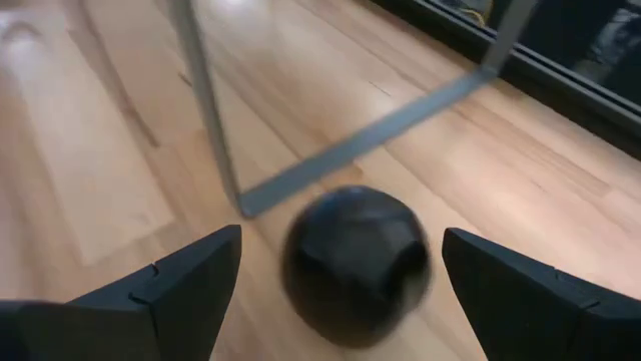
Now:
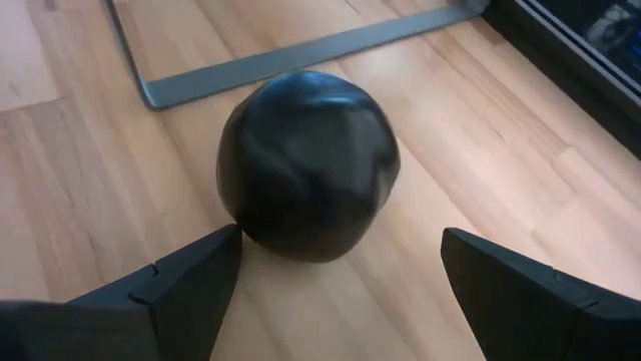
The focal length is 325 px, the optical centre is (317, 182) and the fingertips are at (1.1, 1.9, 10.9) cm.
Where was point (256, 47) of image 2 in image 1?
[313, 143]
